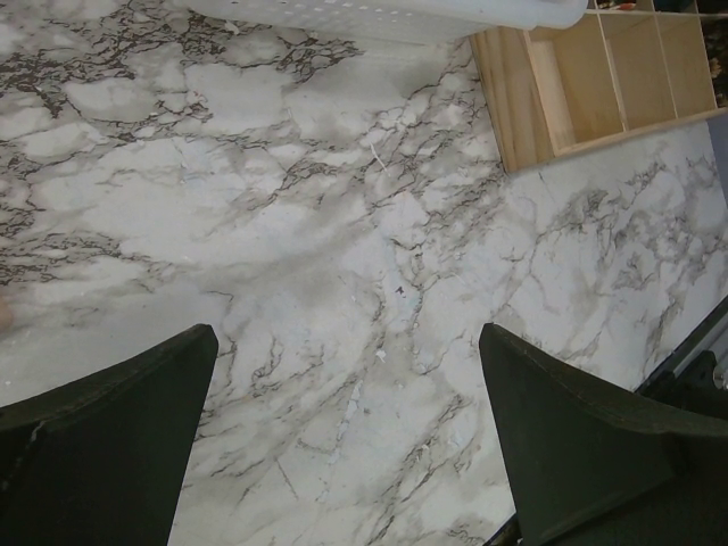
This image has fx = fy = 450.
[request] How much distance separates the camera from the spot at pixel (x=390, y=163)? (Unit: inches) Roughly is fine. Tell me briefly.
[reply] Roughly 13 in.
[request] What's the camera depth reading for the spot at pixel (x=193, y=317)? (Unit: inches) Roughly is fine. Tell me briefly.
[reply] Approximately 9 in.
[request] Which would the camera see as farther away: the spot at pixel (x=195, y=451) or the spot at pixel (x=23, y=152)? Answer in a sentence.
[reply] The spot at pixel (x=195, y=451) lies farther out.
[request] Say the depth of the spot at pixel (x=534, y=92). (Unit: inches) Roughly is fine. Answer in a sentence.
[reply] That's 14 in.
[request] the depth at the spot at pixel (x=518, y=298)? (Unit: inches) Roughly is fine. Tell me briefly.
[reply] Roughly 15 in.
